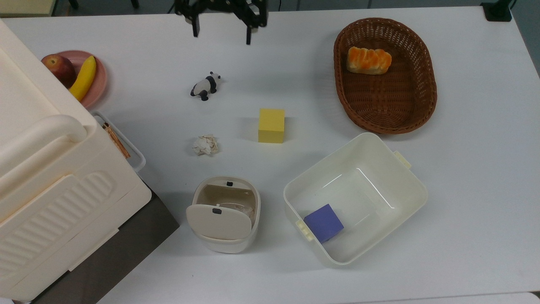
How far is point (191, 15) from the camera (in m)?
0.617
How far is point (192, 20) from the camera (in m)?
0.628
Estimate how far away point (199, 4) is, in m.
0.592
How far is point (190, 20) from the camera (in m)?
0.633
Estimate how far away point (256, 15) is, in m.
0.622
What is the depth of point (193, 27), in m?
0.640
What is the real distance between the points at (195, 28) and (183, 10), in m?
0.035
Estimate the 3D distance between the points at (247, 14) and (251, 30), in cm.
2.5
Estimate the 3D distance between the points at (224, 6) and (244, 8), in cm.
3.4
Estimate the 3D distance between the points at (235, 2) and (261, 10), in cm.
4.2
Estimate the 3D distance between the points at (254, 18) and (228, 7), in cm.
5.2
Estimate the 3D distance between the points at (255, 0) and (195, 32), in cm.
12.7
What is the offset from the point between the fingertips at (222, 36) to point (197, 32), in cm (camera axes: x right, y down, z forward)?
-4.4, -0.5, -0.5
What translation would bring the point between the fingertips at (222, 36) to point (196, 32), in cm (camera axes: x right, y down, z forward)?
-4.3, -0.3, -1.5
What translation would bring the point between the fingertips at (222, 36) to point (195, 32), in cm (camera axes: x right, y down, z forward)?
-4.4, -0.3, -1.5
